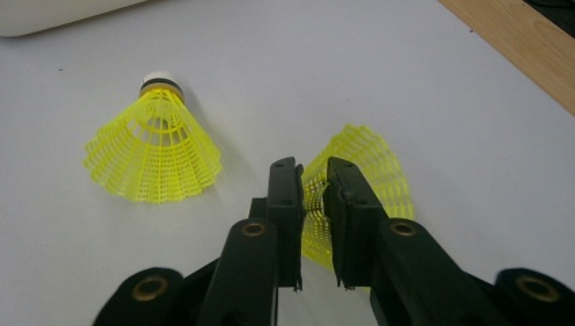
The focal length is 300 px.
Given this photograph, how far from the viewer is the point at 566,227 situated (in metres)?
0.174

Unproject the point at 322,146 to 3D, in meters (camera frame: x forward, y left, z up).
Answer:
(0.193, -0.023, 0.011)

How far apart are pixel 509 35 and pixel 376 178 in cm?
20.2

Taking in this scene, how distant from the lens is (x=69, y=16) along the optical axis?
221 mm

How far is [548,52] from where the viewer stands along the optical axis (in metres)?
0.252

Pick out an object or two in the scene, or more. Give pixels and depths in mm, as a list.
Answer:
- back shuttlecock (379, 169): 183 mm

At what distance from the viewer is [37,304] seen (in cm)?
15.2

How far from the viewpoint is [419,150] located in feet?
0.633

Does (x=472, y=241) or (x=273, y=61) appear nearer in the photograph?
(x=472, y=241)

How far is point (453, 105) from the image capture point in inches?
8.17

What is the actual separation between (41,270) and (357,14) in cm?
27.6

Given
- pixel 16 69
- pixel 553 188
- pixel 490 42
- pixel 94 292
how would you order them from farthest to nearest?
pixel 490 42 > pixel 16 69 > pixel 553 188 > pixel 94 292

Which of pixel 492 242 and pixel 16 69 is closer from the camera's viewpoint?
pixel 492 242

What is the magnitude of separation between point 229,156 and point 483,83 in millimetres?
191

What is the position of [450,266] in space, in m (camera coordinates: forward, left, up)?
(0.057, -0.032, -0.020)

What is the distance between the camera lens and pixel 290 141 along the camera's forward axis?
0.635 feet

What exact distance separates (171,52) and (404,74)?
0.176 metres

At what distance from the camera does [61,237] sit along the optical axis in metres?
0.166
